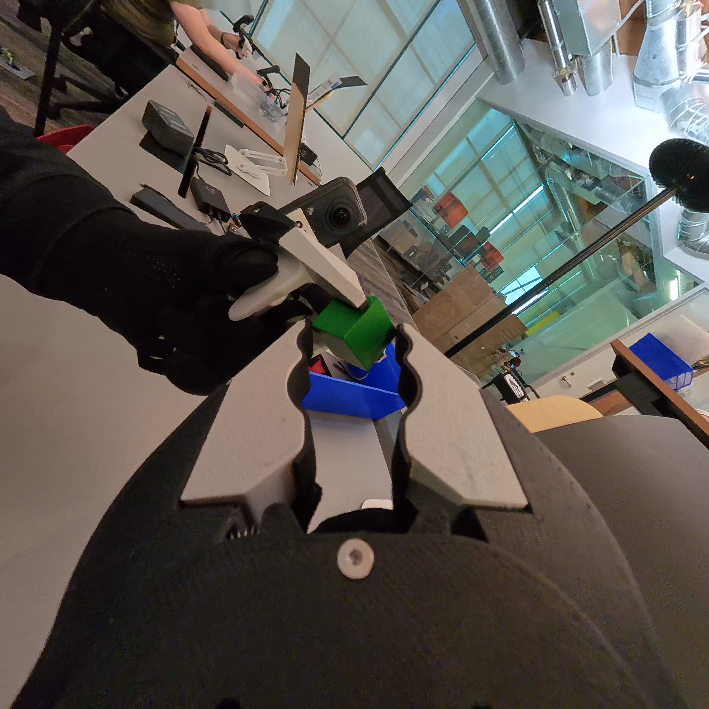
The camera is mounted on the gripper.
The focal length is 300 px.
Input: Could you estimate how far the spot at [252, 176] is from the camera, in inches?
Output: 41.1
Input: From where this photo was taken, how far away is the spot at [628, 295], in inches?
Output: 154.1
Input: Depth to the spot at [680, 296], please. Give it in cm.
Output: 307.8
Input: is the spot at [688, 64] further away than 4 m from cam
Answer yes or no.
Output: no
